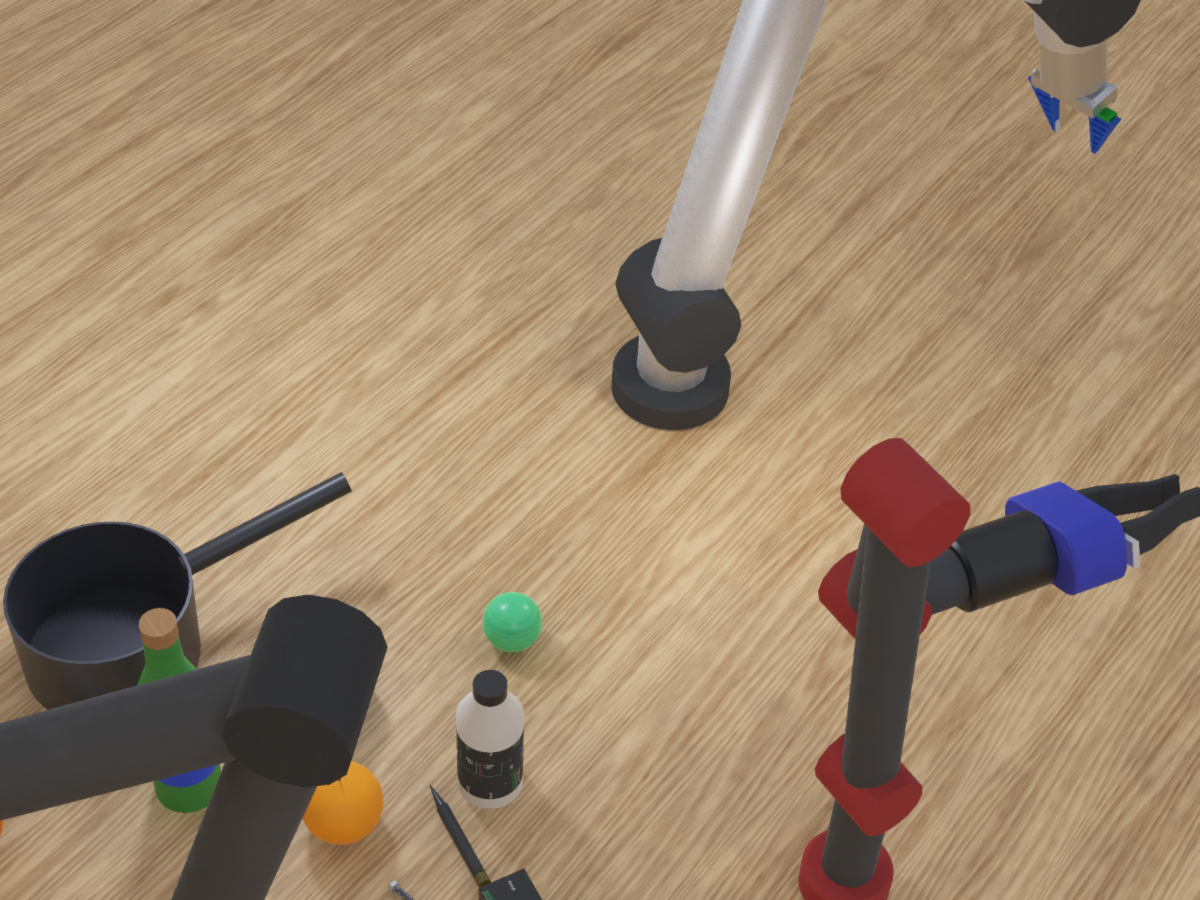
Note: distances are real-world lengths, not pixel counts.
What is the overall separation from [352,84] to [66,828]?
1.135 meters

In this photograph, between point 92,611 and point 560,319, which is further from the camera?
point 560,319

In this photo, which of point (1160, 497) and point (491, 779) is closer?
point (1160, 497)

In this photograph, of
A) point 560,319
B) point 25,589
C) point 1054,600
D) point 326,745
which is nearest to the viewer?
point 326,745

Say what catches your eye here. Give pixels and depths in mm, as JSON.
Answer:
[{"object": "pot", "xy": [109, 593], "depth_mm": 1903}, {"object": "ball", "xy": [512, 622], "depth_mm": 1838}]

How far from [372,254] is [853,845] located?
0.981 m

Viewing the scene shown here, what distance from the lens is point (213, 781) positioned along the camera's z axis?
173.0 centimetres

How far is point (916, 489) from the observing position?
129.9 centimetres

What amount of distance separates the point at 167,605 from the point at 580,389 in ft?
1.682

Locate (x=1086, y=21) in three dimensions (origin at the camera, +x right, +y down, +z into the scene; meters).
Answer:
(0.473, -0.417, 1.899)

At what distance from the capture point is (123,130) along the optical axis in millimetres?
2423

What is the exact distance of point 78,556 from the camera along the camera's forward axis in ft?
6.115

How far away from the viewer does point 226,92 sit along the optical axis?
2.486 meters

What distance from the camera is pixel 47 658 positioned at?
1.734 m

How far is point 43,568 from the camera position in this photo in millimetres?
1842

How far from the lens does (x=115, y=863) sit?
1699 mm

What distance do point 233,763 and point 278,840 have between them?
2.86 inches

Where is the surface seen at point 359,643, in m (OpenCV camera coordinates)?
(-0.139, 0.112, 1.130)
